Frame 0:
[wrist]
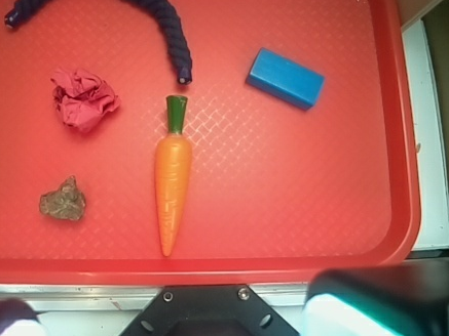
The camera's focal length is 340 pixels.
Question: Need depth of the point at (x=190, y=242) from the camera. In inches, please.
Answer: 10.5 inches

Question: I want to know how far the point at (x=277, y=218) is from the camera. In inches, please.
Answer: 11.1 inches

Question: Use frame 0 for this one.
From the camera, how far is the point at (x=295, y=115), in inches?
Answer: 11.6 inches

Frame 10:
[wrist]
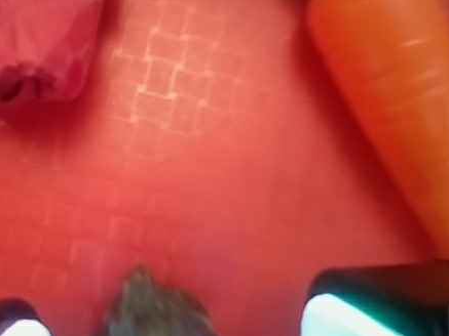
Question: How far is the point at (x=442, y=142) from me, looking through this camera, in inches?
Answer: 3.1 inches

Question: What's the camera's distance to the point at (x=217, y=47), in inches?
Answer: 3.4 inches

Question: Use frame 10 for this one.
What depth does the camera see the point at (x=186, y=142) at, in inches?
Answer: 3.3 inches

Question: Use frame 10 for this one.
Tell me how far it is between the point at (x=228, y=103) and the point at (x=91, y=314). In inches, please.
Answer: 2.4 inches

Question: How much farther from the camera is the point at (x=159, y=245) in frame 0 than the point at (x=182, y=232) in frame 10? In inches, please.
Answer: 7.1 inches

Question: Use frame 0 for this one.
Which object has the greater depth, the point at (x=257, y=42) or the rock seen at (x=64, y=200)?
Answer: the point at (x=257, y=42)

